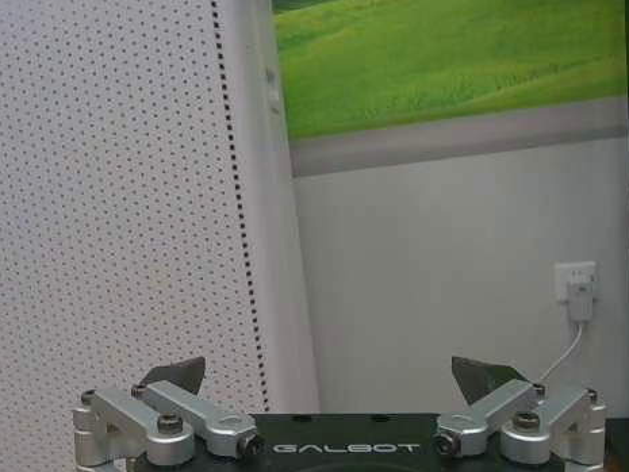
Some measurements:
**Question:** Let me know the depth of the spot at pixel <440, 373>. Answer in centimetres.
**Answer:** 124.0

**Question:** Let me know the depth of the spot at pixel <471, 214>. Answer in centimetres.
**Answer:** 118.2

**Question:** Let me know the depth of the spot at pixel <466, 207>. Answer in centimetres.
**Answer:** 118.2

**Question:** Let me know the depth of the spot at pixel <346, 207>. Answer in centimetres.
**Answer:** 122.1

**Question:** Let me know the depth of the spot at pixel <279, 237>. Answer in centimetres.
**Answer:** 86.0

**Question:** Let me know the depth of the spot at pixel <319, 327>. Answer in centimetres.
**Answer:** 126.9

